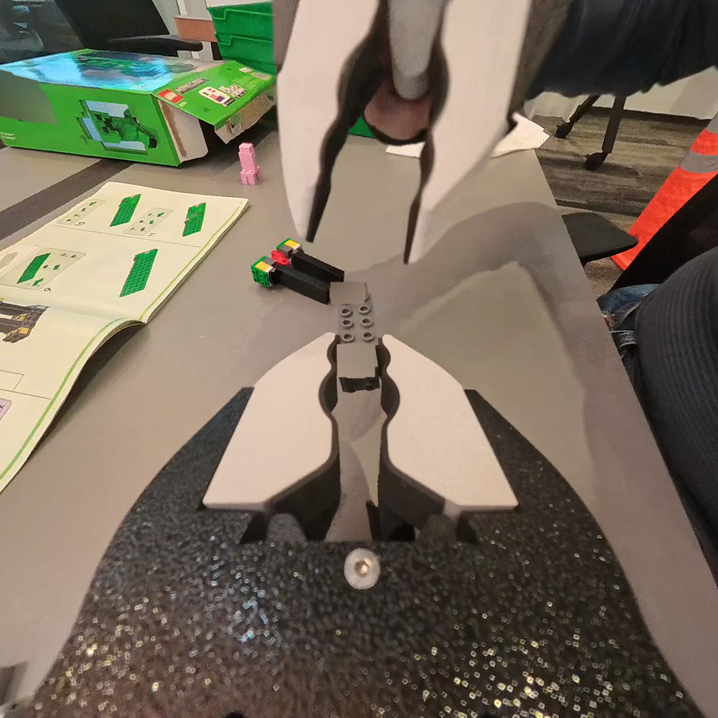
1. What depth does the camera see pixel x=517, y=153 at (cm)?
49.0
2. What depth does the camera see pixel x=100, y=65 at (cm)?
40.7
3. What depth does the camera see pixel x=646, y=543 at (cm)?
15.6
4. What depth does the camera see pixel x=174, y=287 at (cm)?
25.5
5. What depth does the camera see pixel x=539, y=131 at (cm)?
51.2
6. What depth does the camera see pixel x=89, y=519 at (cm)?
15.2
